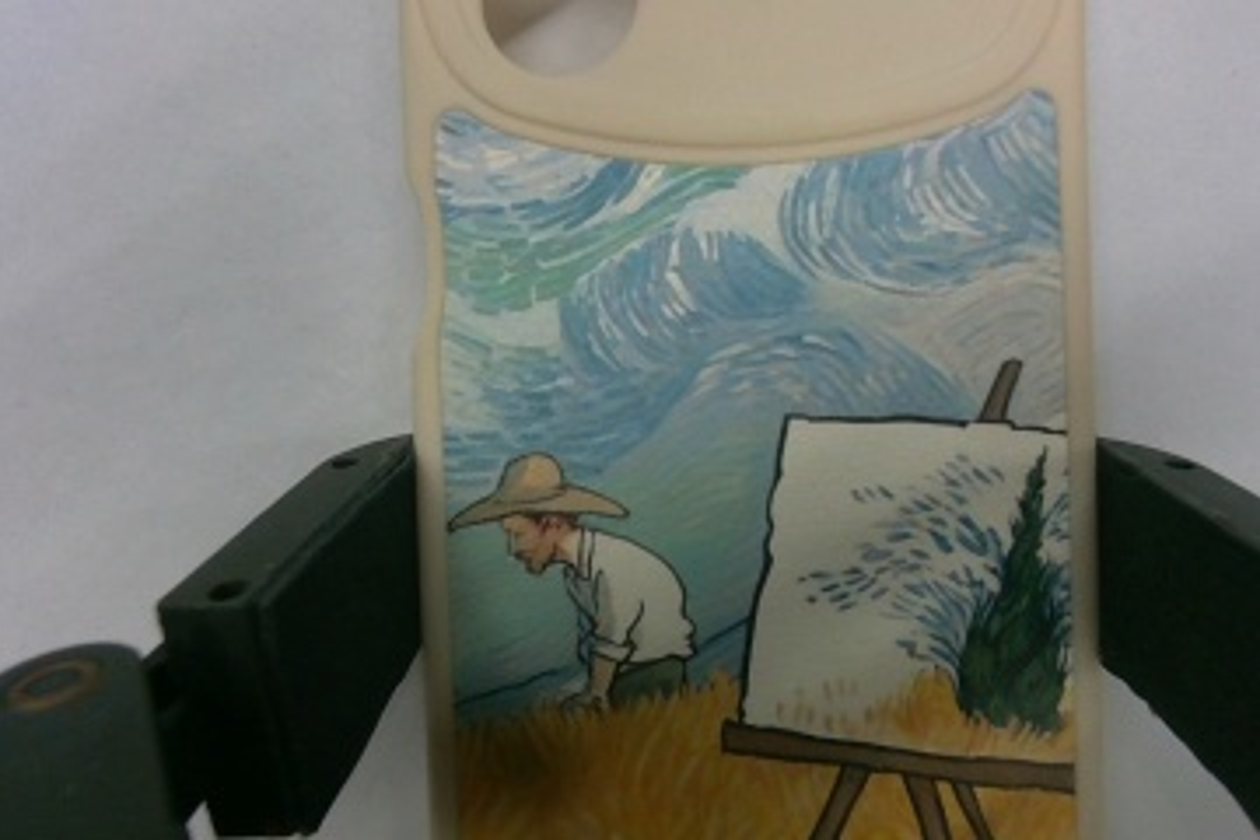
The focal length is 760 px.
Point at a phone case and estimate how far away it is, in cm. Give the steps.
Position in the image: (754, 383)
Edge pixels: (416, 424), (1088, 414)
Size in pixels = sqrt((1088 - 416)^2 + (424 - 414)^2) = 672 px
True size ≈ 7.2 cm
Distance = focal length * true size / size in pixels = 760 * 7.2 / 672 = 8.1 cm
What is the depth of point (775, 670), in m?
0.077
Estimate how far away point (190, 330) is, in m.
0.099
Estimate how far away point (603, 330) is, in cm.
7.9
